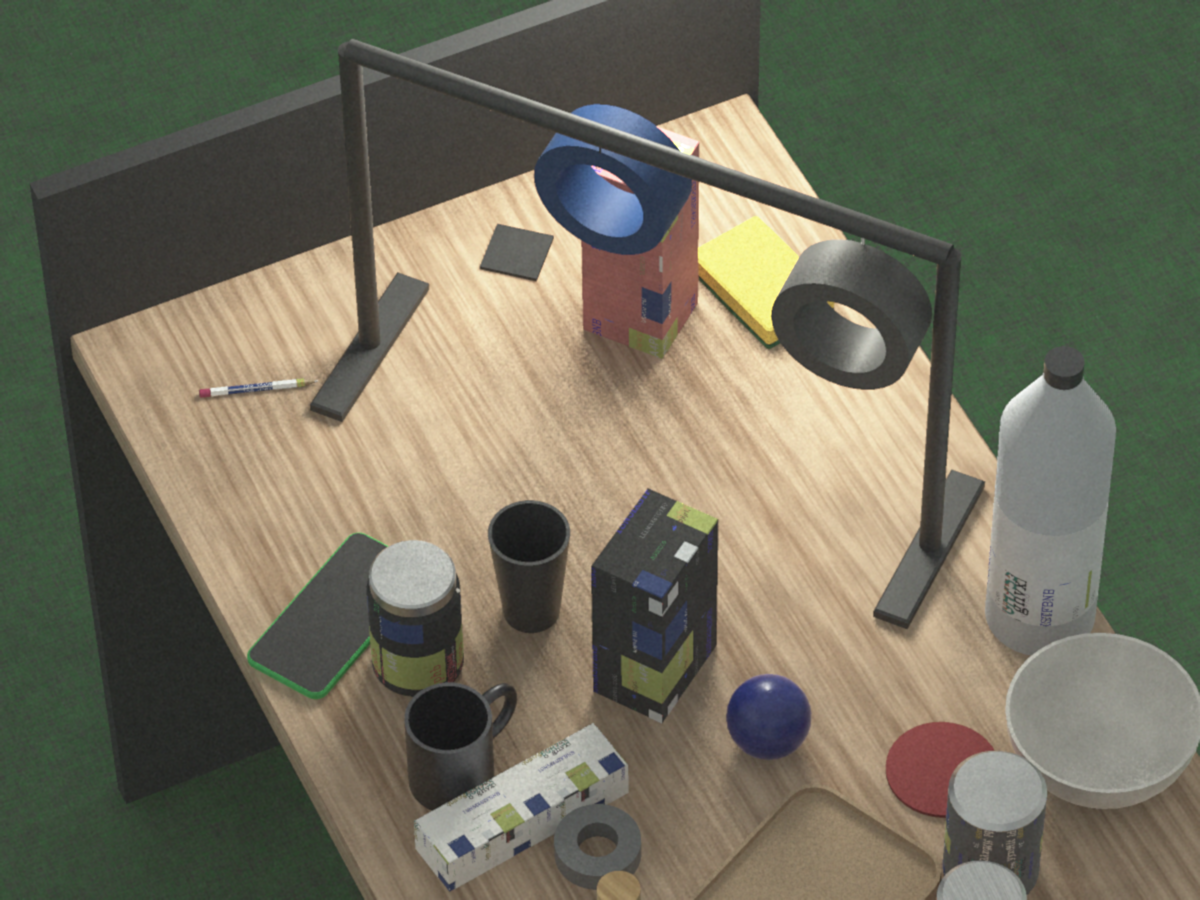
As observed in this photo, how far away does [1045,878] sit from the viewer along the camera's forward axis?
3816 millimetres

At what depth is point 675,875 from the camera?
3821 mm

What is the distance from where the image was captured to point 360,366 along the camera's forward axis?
4130 mm

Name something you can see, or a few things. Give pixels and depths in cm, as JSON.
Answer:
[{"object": "sponge", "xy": [748, 274], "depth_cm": 417.1}, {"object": "jar", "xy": [414, 617], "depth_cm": 385.0}]

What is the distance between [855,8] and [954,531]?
142.7 centimetres

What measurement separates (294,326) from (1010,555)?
0.676 meters

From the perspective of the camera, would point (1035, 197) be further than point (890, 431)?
Yes

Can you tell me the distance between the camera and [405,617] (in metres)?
3.850

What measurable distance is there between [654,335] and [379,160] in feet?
0.916

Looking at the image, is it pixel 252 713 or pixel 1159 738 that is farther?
pixel 252 713

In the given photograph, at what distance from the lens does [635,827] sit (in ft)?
12.553

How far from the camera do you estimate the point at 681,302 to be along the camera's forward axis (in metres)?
4.140

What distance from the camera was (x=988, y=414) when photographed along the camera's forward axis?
497.9cm

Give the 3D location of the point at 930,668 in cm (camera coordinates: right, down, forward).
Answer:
(26.2, 17.3, 394.3)

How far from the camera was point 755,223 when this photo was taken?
4.207 metres

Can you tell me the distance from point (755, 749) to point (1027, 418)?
33.8 cm

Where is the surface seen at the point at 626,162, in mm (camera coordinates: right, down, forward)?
(20, -221, 3828)

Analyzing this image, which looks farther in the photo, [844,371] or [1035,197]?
[1035,197]
